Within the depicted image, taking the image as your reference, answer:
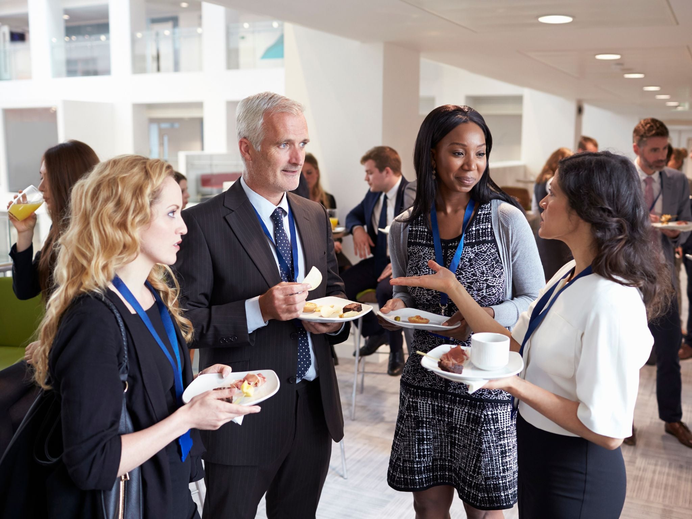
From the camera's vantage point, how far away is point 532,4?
3.14 m

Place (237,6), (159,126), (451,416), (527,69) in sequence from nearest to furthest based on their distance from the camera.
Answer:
(451,416) < (237,6) < (527,69) < (159,126)

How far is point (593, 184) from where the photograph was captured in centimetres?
131

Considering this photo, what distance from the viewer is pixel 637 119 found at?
15.1 meters

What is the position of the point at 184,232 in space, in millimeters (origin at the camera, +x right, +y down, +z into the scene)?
(-336, -55, 1278)

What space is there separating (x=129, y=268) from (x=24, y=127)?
47.8 ft

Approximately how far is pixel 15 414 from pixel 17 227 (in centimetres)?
72

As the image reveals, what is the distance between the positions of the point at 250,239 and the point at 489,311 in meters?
0.70

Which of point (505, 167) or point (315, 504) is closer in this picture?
point (315, 504)

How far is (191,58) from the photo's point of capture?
14.3m

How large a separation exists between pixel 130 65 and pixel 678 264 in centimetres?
1324

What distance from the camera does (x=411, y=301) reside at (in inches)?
78.2

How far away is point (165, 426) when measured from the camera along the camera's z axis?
45.7 inches

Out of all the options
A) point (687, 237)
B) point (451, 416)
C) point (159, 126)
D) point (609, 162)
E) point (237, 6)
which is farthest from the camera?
point (159, 126)

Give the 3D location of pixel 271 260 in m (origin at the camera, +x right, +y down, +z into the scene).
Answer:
(-0.21, 0.00, 1.73)

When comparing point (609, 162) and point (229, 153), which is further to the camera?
point (229, 153)

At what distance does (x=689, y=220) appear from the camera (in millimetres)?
3732

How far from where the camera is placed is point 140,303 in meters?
1.26

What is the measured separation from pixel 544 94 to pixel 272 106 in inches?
370

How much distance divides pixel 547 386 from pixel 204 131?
1414 cm

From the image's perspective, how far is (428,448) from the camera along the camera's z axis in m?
1.82

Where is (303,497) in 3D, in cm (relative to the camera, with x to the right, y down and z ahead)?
(-13, 71, 183)

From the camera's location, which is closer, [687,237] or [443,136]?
[443,136]
